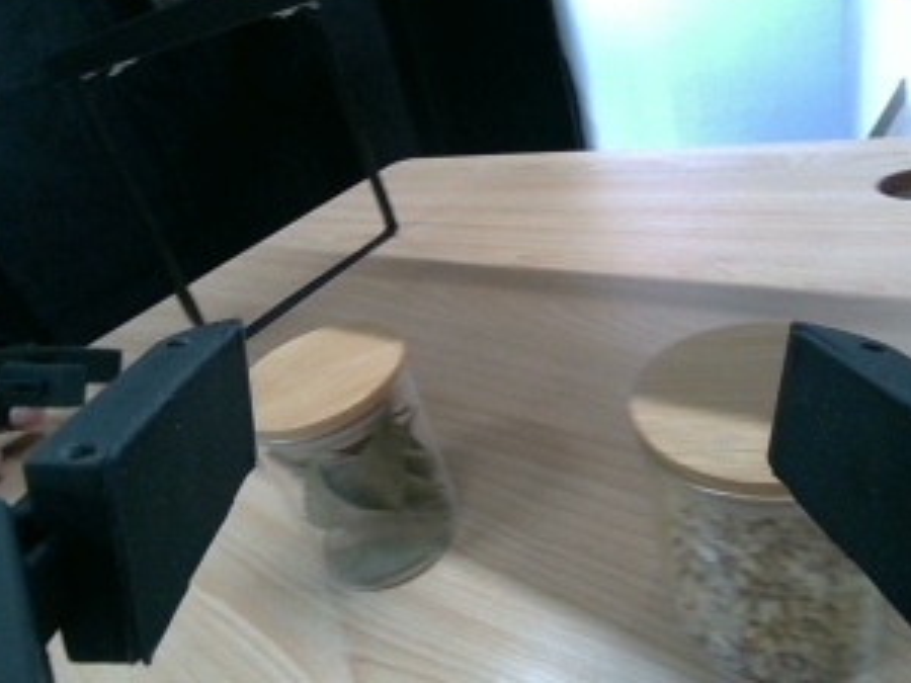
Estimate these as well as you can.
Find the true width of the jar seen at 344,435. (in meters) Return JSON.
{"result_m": 0.057}
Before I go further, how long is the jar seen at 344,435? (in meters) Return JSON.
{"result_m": 0.101}
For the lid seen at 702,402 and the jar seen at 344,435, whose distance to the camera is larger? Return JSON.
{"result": "jar"}
